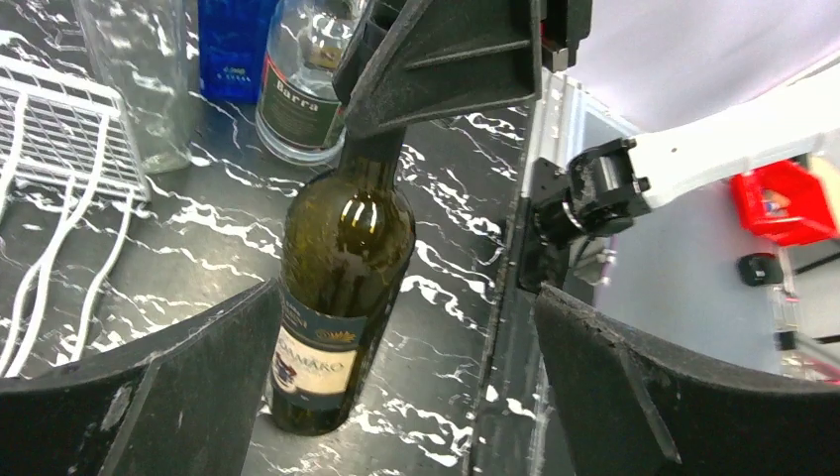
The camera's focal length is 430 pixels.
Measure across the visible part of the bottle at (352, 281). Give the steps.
True span ≈ 6.4 cm
Opposite edges: (280, 274), (399, 286)
Span in the image = √((399 - 280)² + (286 - 274)²) = 120 px
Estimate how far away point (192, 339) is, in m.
0.094
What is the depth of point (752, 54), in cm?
56.6
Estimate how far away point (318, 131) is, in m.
0.406
